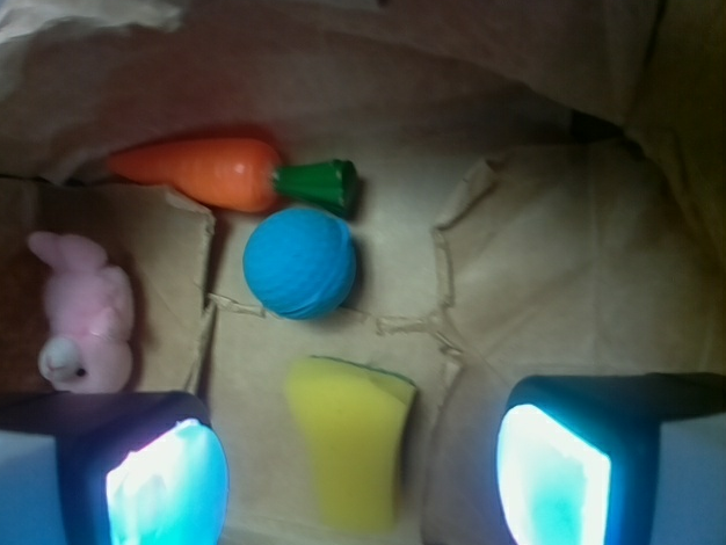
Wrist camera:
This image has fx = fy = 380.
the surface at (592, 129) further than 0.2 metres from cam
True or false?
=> False.
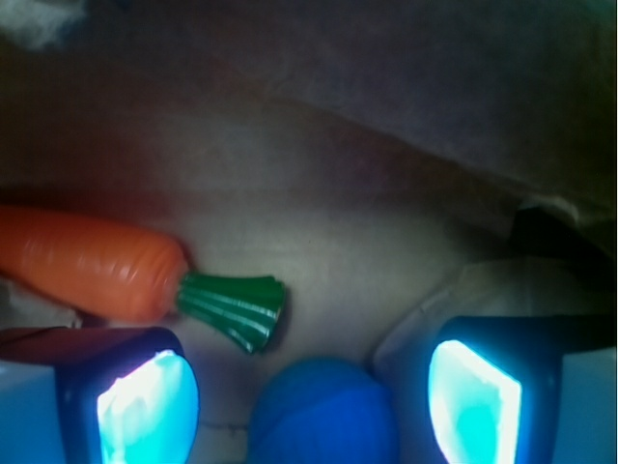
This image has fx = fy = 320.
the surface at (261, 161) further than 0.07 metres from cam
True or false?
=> True.
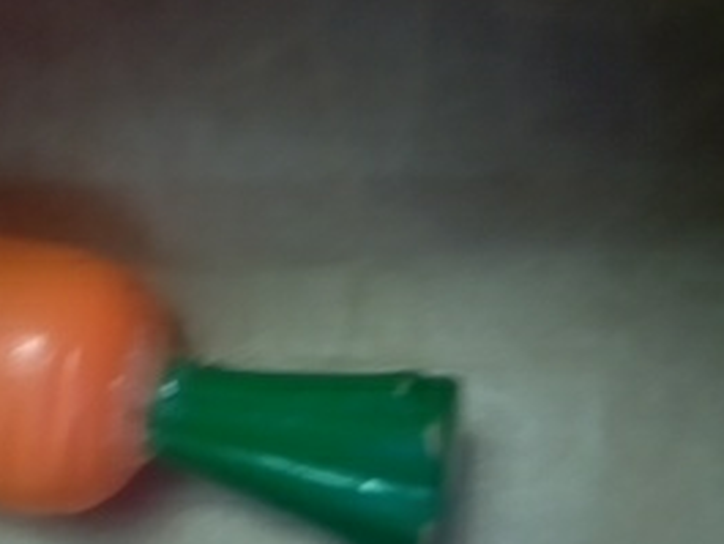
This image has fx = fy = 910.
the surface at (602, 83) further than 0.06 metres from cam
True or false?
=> True.
